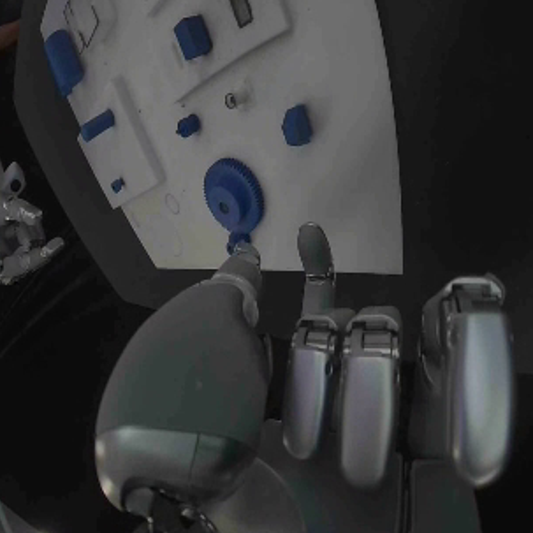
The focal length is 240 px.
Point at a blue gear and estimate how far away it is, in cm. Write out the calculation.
Location: (233, 192)
Edge pixels: (208, 170), (260, 222)
Apparent size = √((260 - 208)² + (222 - 170)²) = 74 px
Real size ≈ 6.2 cm
Depth = focal length · real size / apparent size = 240 · 6.2 / 74 = 20.1 cm
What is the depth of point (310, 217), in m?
0.200
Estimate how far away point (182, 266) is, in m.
0.359
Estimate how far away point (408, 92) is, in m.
0.114
